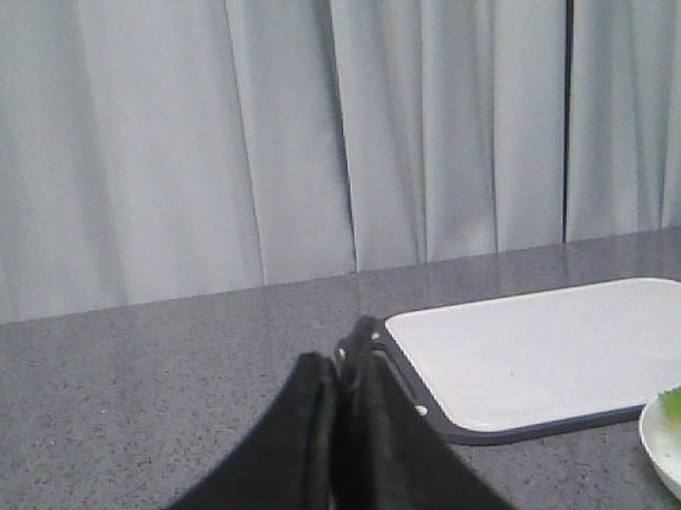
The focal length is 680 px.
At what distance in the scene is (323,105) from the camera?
79.6 centimetres

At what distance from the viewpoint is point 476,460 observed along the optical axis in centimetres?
43.3

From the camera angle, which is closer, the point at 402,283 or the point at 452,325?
the point at 452,325

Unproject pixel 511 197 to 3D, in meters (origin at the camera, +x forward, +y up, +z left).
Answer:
(0.870, 0.074, -0.218)

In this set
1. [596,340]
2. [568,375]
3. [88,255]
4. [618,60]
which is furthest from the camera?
[618,60]

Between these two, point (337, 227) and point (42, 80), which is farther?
point (337, 227)

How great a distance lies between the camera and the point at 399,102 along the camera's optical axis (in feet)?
2.68

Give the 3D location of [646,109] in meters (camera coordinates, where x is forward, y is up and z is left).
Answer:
(0.875, 0.187, -0.392)

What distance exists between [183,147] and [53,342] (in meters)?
0.25

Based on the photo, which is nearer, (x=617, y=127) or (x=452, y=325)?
(x=452, y=325)

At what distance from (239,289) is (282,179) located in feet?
0.48

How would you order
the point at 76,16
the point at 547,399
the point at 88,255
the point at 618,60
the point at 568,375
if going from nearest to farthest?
1. the point at 547,399
2. the point at 568,375
3. the point at 76,16
4. the point at 88,255
5. the point at 618,60

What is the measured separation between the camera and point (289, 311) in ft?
2.42

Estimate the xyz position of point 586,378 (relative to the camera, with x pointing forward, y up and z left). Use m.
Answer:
(0.508, -0.091, -0.182)

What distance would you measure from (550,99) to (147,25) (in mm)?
481

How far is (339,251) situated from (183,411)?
35.5 centimetres

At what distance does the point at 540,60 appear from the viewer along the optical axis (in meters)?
0.83

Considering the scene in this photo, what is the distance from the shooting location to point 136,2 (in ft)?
2.40

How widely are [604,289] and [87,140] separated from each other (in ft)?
1.89

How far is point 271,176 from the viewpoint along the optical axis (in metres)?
0.80

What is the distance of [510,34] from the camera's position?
0.81 metres

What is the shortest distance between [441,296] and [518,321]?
4.86 inches

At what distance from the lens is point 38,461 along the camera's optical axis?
0.48 meters
